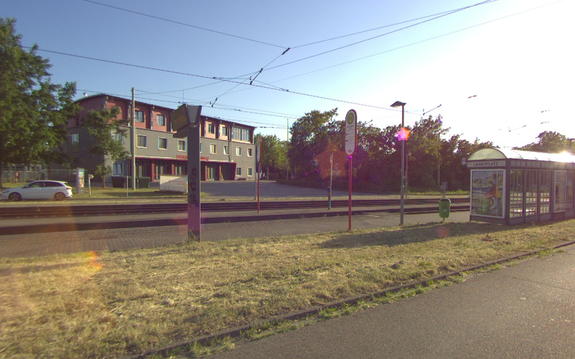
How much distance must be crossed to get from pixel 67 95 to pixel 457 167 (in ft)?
251

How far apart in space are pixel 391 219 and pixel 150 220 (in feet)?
31.5

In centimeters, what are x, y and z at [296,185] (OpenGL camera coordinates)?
(151, -93, -5451)

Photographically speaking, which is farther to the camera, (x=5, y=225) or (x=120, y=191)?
(x=120, y=191)

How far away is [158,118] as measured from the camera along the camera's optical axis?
54.0m

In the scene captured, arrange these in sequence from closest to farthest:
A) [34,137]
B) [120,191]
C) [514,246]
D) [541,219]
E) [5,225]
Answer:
1. [514,246]
2. [5,225]
3. [541,219]
4. [34,137]
5. [120,191]

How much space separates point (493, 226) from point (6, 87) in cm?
3466

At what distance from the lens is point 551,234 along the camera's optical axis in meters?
9.39

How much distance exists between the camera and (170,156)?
54413 millimetres

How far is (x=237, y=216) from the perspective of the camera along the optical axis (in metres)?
14.2

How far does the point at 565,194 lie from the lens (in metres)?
16.3

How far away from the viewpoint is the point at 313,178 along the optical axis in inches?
2275

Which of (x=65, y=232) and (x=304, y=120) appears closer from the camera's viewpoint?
(x=65, y=232)

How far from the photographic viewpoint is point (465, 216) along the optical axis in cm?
1488

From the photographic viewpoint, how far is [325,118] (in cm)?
6854

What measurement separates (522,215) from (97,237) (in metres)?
15.7

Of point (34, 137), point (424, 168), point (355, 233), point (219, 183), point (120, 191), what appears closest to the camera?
point (355, 233)

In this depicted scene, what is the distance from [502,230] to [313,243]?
21.3ft

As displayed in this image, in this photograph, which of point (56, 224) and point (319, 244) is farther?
point (56, 224)

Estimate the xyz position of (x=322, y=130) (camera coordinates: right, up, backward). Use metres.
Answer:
(6.29, 8.44, -58.69)

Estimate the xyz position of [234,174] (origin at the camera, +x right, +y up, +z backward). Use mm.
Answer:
(-11477, 1125, -70198)

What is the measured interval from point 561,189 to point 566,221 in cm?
818

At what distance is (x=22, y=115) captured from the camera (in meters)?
27.7
